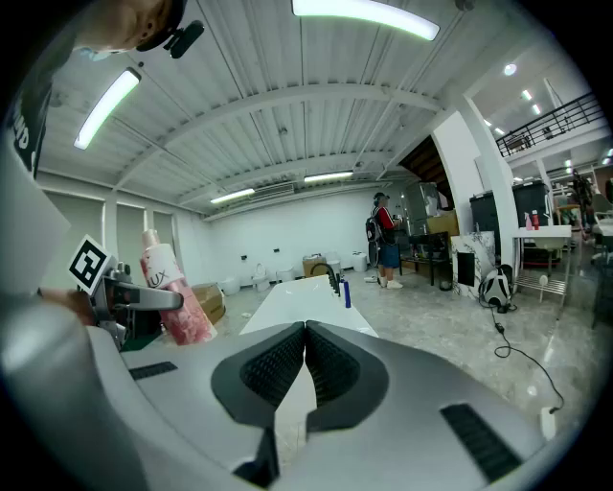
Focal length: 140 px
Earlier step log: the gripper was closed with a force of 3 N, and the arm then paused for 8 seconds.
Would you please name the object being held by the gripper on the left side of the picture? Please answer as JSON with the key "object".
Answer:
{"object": "bottle"}
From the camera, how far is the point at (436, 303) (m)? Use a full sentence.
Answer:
Relative to the camera, the point at (436, 303) sits at a depth of 1.42 metres.
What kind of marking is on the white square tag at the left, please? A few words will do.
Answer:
A black-and-white square marker pattern
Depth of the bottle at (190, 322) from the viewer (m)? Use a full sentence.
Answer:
From the viewpoint of this photo, the bottle at (190, 322) is 0.17 metres away.
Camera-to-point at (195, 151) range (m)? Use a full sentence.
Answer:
The camera sees the point at (195, 151) at a depth of 1.80 metres.
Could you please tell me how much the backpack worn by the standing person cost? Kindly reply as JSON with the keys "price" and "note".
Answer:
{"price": null, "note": "The price can't be told from the photo."}
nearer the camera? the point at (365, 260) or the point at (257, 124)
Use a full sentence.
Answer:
Depth-wise, of the point at (365, 260) and the point at (257, 124), the nearer is the point at (257, 124).
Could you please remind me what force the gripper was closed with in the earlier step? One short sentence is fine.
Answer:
The gripper was closed with a force of 3 N.
